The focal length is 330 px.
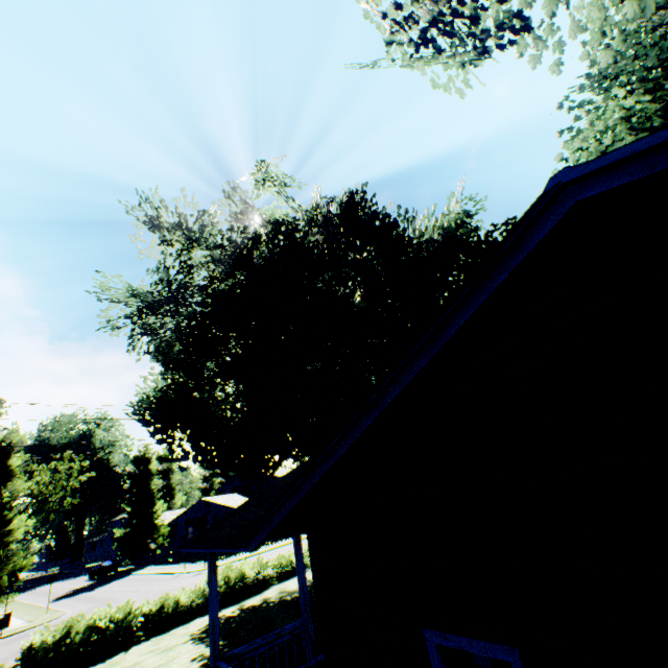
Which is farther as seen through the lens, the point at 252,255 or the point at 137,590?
the point at 137,590

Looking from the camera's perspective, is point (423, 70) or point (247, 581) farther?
point (247, 581)

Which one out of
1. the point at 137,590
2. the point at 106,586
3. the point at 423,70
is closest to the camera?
the point at 423,70

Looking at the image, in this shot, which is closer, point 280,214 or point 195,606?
point 195,606

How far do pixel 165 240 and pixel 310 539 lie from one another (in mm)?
18396

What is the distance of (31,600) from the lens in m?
34.0

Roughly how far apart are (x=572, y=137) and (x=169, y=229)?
19.3 meters

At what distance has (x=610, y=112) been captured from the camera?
1016cm

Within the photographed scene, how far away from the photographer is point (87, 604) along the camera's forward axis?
82.6 feet

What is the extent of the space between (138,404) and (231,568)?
37.5 feet

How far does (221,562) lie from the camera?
31.9 meters

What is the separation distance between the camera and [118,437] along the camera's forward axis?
74062mm

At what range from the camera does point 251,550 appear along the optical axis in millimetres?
5637

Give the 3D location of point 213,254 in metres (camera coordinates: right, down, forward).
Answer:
(-6.65, -4.40, 18.42)

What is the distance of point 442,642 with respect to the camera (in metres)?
3.32

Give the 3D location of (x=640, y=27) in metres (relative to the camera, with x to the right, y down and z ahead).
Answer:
(9.57, -9.57, 10.43)

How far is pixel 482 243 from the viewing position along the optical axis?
1727cm

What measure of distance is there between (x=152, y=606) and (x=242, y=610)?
13.4 feet

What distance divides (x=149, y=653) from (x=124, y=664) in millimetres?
806

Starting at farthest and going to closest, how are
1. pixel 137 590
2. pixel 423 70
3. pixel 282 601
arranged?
1. pixel 137 590
2. pixel 282 601
3. pixel 423 70

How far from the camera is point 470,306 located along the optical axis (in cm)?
292

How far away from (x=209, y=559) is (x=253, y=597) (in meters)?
12.0

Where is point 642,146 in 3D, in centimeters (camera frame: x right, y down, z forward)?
(188, -114, 204)
